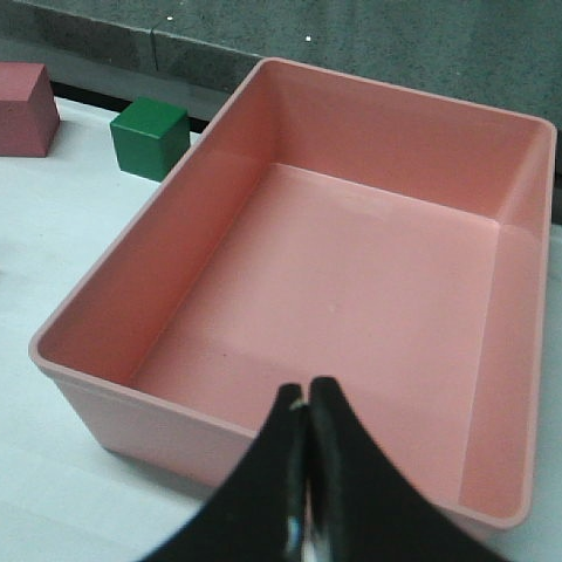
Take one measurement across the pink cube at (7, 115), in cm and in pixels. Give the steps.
True size: about 8.1 cm
Endpoints: (7, 62), (7, 155)
Size in the image = 155 - 62 = 93 px
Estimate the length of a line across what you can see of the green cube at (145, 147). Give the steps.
True size: about 6.6 cm
Endpoints: (138, 174), (159, 102)
Size in the image = sqrt((159 - 138)^2 + (174 - 102)^2) = 75 px
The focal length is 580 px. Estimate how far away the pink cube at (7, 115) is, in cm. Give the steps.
Depth = focal length * true size / size in the image = 580 * 8.1 / 93 = 50.5 cm
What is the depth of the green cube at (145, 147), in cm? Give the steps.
Depth = focal length * true size / size in the image = 580 * 6.6 / 75 = 51.0 cm
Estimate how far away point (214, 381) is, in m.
0.39
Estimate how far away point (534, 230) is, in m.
0.39
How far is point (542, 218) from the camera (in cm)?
37.6
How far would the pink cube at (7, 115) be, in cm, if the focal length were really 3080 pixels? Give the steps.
Depth = focal length * true size / size in the image = 3080 * 8.1 / 93 = 268.3 cm
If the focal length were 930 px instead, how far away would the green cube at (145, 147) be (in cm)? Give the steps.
Depth = focal length * true size / size in the image = 930 * 6.6 / 75 = 81.8 cm
